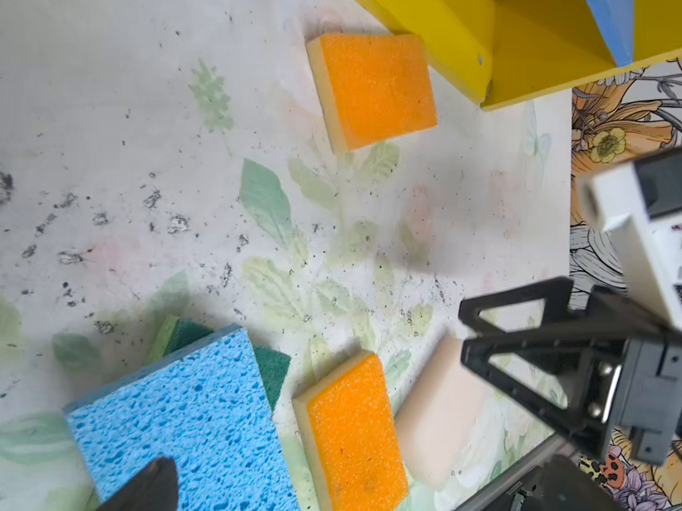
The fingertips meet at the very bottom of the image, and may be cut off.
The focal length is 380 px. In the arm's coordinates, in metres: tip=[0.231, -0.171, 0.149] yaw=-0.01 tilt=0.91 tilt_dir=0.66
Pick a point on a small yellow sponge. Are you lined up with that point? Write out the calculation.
Small yellow sponge: pixel (343, 411)
Spot straight below the gripper: (184, 396)
Error right in the image: about 0.109 m
Error up in the image: about -0.033 m
Image right, in the arm's axes = (cos(yaw), sin(yaw)) = (cos(-0.01), sin(-0.01)) = (1.000, -0.010)
Image up, in the arm's axes = (-sin(yaw), cos(yaw)) = (0.010, 1.000)
Move = error right * image right + error up * image up = 0.109 * (1.000, -0.010) + (-0.033) * (0.010, 1.000) = (0.109, -0.034) m
New position = tip + move = (0.231, -0.171) + (0.109, -0.034) = (0.340, -0.205) m
Length of the move = sqrt(0.109^2 + (-0.034)^2) = 0.114 m
Lined up (within 0.02 m)? 0.114 >= 0.02, so no
